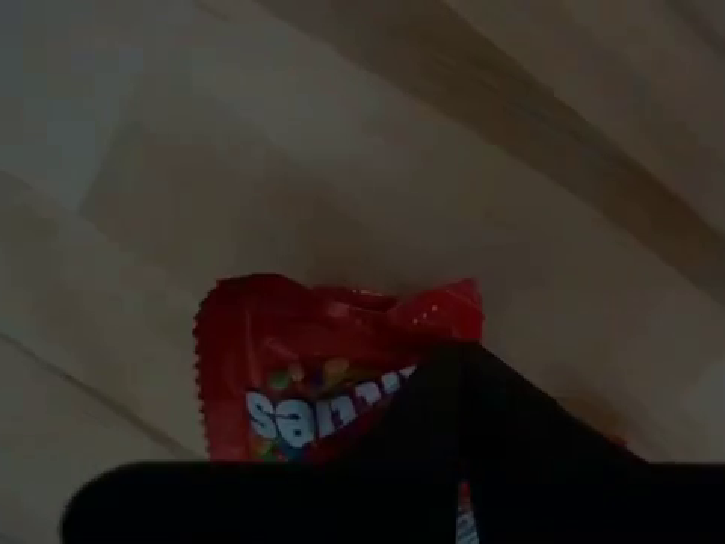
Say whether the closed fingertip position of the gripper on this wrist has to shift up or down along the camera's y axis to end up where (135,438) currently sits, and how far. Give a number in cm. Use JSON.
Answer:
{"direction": "down", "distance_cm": 3.2}

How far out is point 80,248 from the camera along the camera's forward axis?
0.137 m

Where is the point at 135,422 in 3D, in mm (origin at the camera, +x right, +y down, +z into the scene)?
(-68, 45, 155)

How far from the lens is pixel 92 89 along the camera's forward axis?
0.400 feet

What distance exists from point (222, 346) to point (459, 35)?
0.084 m

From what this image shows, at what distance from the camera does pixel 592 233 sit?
11.0 centimetres

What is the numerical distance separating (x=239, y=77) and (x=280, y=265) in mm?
45

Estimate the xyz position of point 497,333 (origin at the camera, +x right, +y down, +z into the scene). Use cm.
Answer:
(3.5, 1.6, 12.3)

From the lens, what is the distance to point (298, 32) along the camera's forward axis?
109mm

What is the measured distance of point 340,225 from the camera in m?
0.122

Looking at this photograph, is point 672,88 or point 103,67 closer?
point 672,88

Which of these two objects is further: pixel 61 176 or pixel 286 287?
pixel 61 176

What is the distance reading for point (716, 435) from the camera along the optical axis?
0.398ft

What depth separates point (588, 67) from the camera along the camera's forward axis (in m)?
0.099

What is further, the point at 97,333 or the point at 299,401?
the point at 97,333

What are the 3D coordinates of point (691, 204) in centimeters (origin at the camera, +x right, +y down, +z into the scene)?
(7.5, -1.5, 10.4)

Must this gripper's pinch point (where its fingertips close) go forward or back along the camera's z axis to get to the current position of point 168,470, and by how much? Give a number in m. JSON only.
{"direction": "back", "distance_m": 0.072}

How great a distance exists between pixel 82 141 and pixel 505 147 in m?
0.102

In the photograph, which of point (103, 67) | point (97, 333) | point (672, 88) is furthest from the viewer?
point (97, 333)

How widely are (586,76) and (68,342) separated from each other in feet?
0.503

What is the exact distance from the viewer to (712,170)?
3.97 inches

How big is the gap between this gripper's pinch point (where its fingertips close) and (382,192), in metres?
0.043

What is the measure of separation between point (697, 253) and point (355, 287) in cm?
8.2

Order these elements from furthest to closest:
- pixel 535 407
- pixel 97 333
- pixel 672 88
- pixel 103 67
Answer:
pixel 97 333 > pixel 103 67 > pixel 672 88 > pixel 535 407

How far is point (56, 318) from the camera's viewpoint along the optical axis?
0.147 metres

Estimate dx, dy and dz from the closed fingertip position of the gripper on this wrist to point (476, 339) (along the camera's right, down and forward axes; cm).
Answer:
(0.4, -0.4, 0.1)
